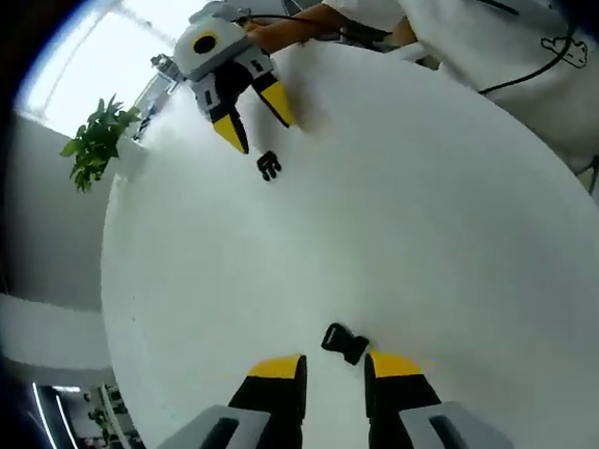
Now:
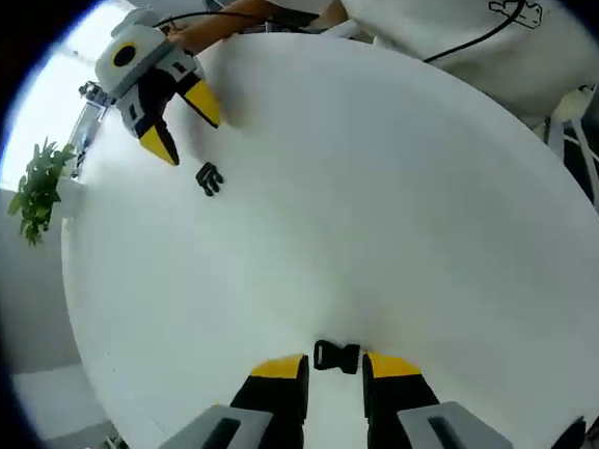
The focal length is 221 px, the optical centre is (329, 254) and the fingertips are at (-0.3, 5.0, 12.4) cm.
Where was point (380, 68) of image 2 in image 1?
[439, 94]
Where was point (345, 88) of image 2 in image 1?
[406, 109]
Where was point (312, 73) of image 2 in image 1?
[380, 92]
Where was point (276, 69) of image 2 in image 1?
[348, 83]
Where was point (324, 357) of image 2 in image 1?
[333, 339]
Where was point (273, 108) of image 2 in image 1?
[340, 117]
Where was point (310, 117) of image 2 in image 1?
[371, 131]
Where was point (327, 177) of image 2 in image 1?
[375, 185]
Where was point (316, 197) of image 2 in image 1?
[361, 200]
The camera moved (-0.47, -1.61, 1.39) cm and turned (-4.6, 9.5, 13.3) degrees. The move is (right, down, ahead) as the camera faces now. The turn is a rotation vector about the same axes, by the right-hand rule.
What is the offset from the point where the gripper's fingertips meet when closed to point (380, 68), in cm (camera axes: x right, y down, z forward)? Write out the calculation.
In image 1: (439, 94)
Lens distortion: too large to triangulate
Depth by eye: about 13.8 cm
Right of the camera: about 4.5 cm
Down from the camera: about -16.3 cm
From the fingertips = (right, down, depth) - fingertips = (4.5, -16.3, 13.8) - (-0.3, 5.0, 12.4) = (4.8, -21.3, 1.4) cm
Between the fingers? no
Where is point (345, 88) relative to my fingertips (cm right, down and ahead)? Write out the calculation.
In image 1: (406, 109)
Lens distortion: too large to triangulate
Depth by eye: about 14.4 cm
Right of the camera: about 1.3 cm
Down from the camera: about -13.7 cm
From the fingertips = (right, down, depth) - fingertips = (1.3, -13.7, 14.4) - (-0.3, 5.0, 12.4) = (1.6, -18.7, 2.0) cm
Between the fingers? no
